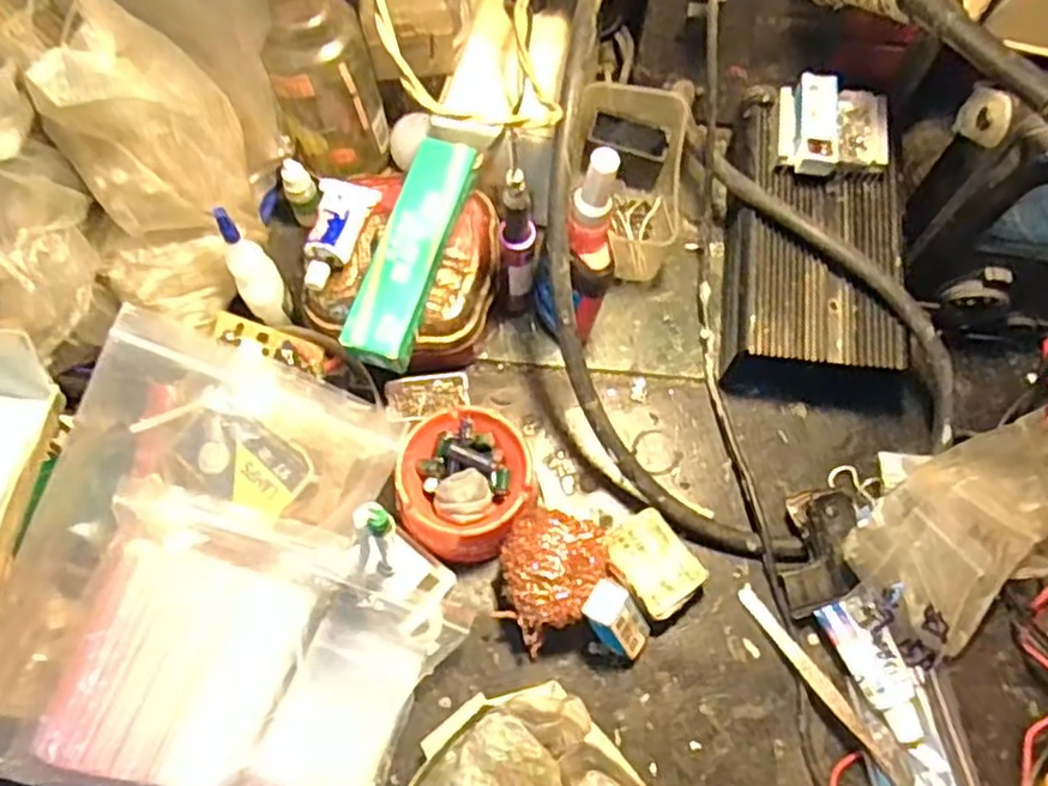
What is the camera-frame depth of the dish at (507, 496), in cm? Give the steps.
Opposite edges: (465, 405), (465, 565)
Physical span parallel to the image plane ~ 9.6 cm
Apparent span = 565 - 405 = 160 px
Focal length ~ 790 px
Distance from the camera = focal length * physical span / apparent span = 790 * 9.6 / 160 = 47.4 cm
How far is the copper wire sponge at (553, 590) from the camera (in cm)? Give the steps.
Opposite edges: (535, 505), (535, 657)
Physical span parallel to the image plane ~ 8.7 cm
Apparent span = 657 - 505 = 152 px
Distance from the camera = focal length * physical span / apparent span = 790 * 8.7 / 152 = 45.2 cm
